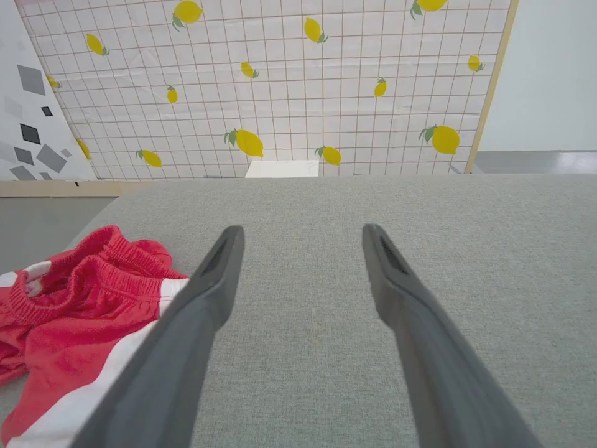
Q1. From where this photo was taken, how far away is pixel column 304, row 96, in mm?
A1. 839 millimetres

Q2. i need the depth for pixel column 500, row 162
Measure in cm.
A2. 108.4 centimetres

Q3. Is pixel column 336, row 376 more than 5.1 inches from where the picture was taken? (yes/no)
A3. Yes

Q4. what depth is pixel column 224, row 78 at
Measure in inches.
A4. 32.2 inches

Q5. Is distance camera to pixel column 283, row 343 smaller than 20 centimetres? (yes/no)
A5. No

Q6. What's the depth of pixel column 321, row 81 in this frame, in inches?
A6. 32.0 inches

